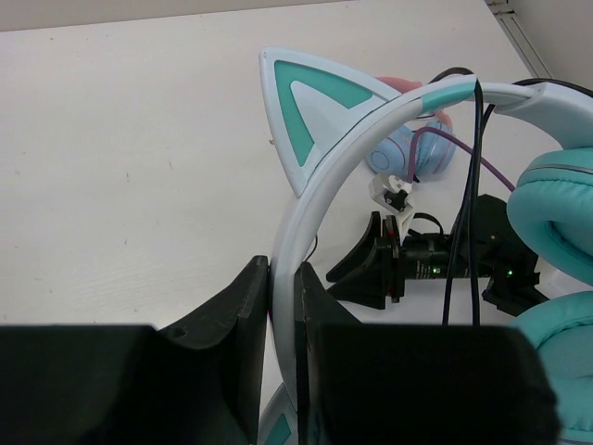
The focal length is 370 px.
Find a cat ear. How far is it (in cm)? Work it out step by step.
Location: (316, 97)
Endpoints: (260, 57), (341, 137)
Span in the image = sqrt((341 - 260)**2 + (137 - 57)**2) = 114 px
Real span ~ 3.7 cm
Distance from the camera = focal length * real span / span in the image = 370 * 3.7 / 114 = 12.0 cm
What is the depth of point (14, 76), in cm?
58.2
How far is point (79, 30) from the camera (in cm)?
63.2
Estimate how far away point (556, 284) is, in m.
0.366
